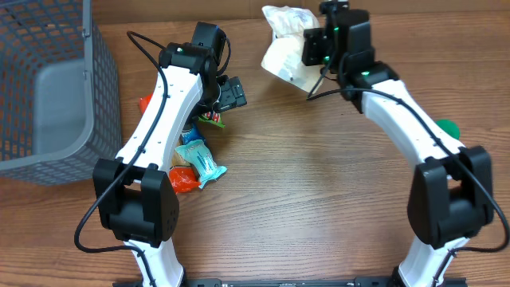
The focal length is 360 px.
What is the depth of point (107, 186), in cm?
46.2
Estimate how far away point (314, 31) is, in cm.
75.1
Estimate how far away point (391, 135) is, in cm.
56.4
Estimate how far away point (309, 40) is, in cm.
72.6
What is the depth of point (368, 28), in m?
0.607
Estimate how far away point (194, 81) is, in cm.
55.0
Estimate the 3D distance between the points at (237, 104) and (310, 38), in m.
0.198
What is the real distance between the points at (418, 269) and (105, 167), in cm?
51.9
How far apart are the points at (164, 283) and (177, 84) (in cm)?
34.6
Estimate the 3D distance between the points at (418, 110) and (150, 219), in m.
0.413
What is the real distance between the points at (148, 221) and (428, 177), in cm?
36.1
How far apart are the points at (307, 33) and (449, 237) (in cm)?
51.1
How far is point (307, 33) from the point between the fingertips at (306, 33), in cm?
2.2
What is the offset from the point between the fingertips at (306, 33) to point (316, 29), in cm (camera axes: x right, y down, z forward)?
1.0, 1.7, -7.9
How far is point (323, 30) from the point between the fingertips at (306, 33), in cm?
8.4
